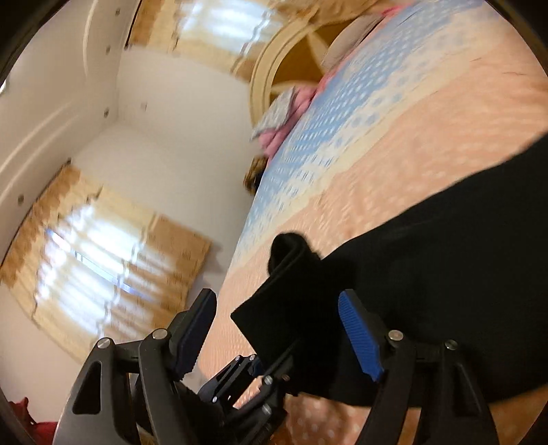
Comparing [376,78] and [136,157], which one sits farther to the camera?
[136,157]

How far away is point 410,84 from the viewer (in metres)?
0.249

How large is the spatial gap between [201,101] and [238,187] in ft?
3.516

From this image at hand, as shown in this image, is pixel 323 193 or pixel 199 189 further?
pixel 199 189

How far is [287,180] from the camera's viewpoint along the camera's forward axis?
707 mm

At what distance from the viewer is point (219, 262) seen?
1871 mm

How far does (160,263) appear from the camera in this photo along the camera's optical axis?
1537 mm

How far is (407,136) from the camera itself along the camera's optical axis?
217 mm

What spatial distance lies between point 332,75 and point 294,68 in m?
0.549

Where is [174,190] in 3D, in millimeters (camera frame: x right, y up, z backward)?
(-1025, 467, -1959)

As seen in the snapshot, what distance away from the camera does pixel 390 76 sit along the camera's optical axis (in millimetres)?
330

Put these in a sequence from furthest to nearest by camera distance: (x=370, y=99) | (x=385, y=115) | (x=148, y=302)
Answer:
(x=148, y=302)
(x=370, y=99)
(x=385, y=115)

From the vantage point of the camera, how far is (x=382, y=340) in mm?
66

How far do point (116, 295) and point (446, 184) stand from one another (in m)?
1.820

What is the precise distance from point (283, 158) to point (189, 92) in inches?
59.25

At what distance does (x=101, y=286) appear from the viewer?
1.188 m

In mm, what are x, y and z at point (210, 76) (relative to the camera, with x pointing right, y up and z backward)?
(-605, 1508, -1495)

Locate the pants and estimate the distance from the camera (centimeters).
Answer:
(445, 274), 10.5 centimeters
